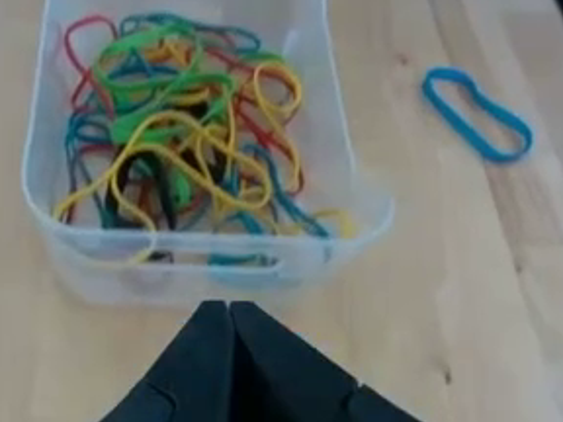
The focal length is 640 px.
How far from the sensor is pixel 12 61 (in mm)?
341

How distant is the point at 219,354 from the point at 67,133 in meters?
0.26

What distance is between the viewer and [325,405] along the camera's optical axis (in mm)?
71

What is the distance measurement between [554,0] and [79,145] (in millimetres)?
349

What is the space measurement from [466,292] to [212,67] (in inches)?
6.87

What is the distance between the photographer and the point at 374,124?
37.9cm

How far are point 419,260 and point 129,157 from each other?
153mm

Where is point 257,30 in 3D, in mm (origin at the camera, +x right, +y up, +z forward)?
(-17, 111, 397)

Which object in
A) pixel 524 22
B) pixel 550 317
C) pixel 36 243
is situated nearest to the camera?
pixel 36 243

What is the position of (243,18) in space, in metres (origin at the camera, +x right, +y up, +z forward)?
(-0.025, 0.120, 0.398)

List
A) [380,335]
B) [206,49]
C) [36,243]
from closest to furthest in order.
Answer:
[36,243] → [380,335] → [206,49]

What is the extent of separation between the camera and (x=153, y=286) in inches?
10.66

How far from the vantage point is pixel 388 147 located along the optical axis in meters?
0.37

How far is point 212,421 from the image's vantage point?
6.5 cm

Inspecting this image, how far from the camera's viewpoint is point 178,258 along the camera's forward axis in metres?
0.29

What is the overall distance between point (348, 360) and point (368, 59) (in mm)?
196

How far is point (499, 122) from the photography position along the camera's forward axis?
0.40 m

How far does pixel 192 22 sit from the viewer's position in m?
0.37

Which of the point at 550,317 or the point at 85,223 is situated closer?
the point at 85,223

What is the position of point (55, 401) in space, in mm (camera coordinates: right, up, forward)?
(-94, -80, 251)

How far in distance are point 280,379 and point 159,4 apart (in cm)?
34.4

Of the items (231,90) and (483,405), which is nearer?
(483,405)

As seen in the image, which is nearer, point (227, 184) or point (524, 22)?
point (227, 184)
